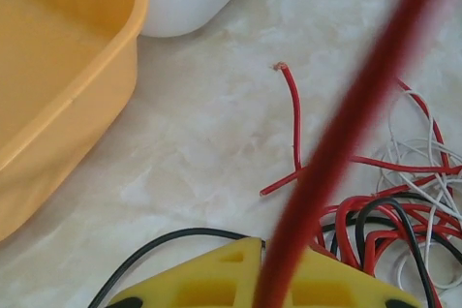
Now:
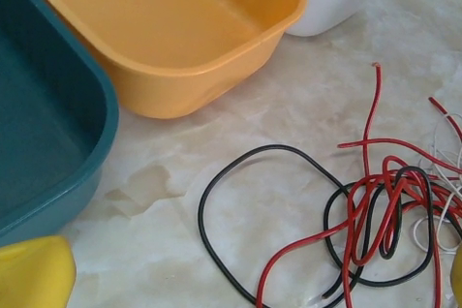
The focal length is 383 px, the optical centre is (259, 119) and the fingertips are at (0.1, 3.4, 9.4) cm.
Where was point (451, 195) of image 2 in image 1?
[433, 210]
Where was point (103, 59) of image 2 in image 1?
out of view
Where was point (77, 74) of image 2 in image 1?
out of view
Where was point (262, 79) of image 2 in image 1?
[138, 118]
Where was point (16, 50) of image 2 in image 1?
out of view
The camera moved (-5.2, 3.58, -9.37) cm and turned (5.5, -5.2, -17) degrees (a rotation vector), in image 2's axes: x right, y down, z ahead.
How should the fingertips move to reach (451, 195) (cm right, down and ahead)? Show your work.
Match in image 1: (433, 210)
Lens distortion: small
Corrected for the turn = (433, 210) rotated by (-5.5, 5.2, 17) degrees = (440, 311)
Shift in y = 311 − 195 = 116 px
Pixels from centre = 311 − 119 = 192 px
Depth = (focal length × move down − pixels from centre × move ahead) / shift = (383 × 3.58 − 192 × (-9.37)) / 116 = (1371.14 − (-1799.04)) / 116 = 3170.18 / 116 = 27.3 cm
Right of the camera = (x − centre x) × depth / focal length = (451 − 259) × 27.3 / 383 = 13.7 cm
Down from the camera = (y − centre y) × depth / focal length = (195 − 119) × 27.3 / 383 = 5.4 cm
From the fingertips = (right, down, depth) − fingertips = (13.7, 5.4, 27.3) − (0.1, 3.4, 9.4) = (13.6, 2.0, 17.9) cm
If I closed now, would that point be between the fingertips? no
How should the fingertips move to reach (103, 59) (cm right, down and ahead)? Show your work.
Match in image 1: out of view, so can't triangulate
Estimated depth ≈ 20.5 cm
Right of the camera ≈ -8.5 cm
Down from the camera ≈ -3.2 cm
From the fingertips = (right, down, depth) − fingertips = (-8.5, -3.2, 20.5) − (0.1, 3.4, 9.4) = (-8.6, -6.6, 11.1) cm
If I closed now, would that point be between the fingertips? no
